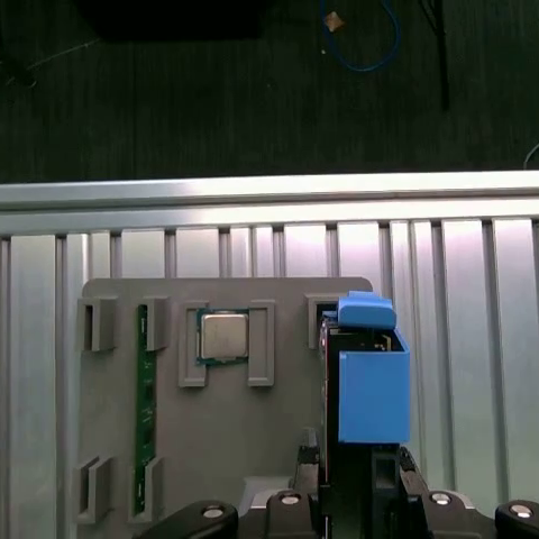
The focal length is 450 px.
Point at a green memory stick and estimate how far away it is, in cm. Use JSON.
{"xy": [145, 393], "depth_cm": 29.3}
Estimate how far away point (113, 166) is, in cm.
113.3
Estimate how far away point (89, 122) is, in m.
1.14
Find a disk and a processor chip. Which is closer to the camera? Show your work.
Disk: at (373, 398), depth ≈ 12.7 cm
Processor chip: at (226, 335), depth ≈ 30.5 cm
Depths: 12.7 < 30.5
Closer to the camera: disk
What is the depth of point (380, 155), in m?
1.17
